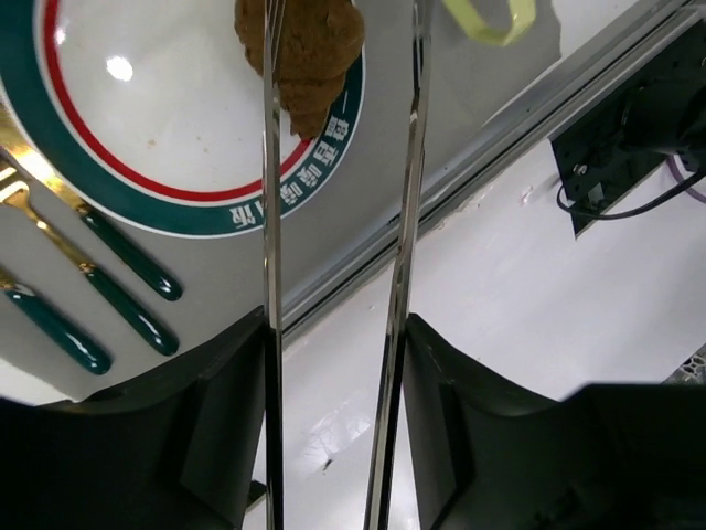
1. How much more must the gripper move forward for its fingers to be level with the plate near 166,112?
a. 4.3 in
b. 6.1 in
b.
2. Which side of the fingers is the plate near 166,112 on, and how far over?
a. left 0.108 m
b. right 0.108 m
a.
